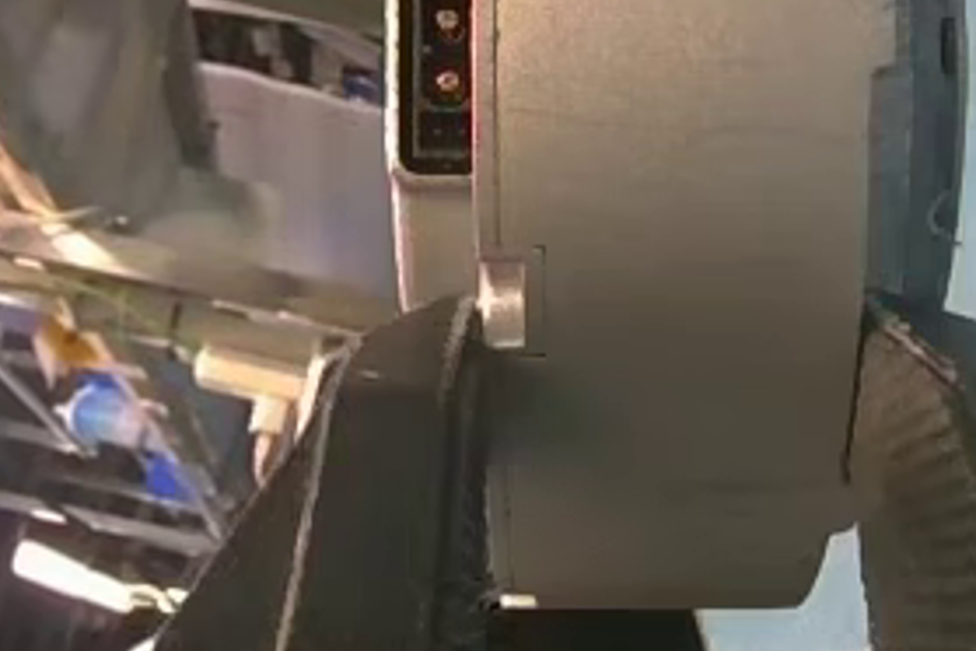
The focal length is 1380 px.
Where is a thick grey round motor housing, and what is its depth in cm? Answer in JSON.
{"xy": [676, 152], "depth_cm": 9.1}
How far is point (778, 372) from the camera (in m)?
0.093
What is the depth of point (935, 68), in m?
0.101
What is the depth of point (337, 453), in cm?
7.5
